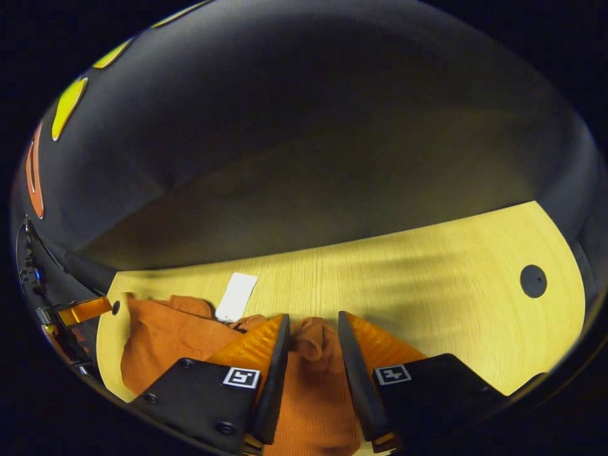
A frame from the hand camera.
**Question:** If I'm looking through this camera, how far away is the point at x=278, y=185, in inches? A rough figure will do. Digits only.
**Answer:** 6

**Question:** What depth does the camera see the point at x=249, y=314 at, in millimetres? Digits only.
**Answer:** 238

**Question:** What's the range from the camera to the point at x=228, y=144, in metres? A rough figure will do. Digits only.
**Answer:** 0.12

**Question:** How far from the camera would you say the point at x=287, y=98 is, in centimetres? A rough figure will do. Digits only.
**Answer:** 9

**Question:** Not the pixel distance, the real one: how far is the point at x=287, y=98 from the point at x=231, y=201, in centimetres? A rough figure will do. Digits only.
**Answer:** 11

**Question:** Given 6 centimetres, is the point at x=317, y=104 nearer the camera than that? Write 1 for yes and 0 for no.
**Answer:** 0

